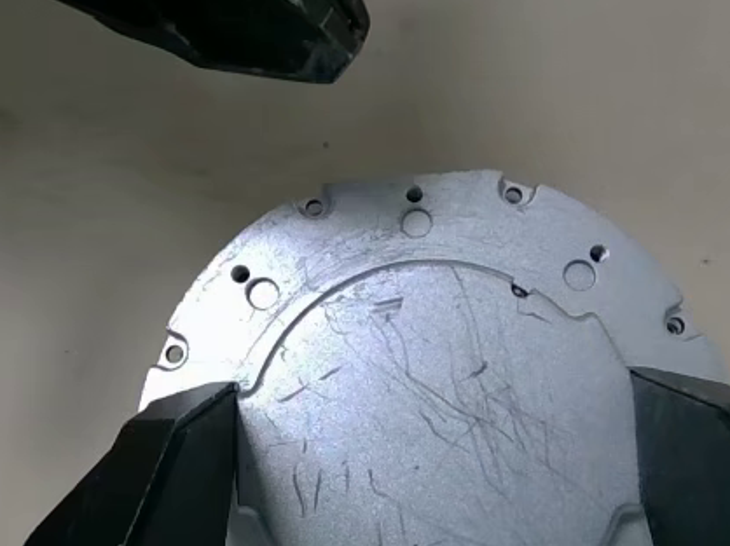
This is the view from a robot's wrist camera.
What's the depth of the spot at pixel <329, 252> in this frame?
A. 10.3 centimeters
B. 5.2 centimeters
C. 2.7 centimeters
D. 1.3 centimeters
A
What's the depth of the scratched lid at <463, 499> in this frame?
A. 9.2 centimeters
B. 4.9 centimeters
A
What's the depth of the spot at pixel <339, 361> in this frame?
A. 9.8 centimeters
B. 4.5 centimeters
A
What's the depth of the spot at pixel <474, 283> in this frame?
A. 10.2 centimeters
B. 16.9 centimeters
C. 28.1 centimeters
A
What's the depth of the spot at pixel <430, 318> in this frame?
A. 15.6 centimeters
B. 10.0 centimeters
B
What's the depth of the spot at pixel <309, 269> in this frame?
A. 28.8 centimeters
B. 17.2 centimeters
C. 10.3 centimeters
C
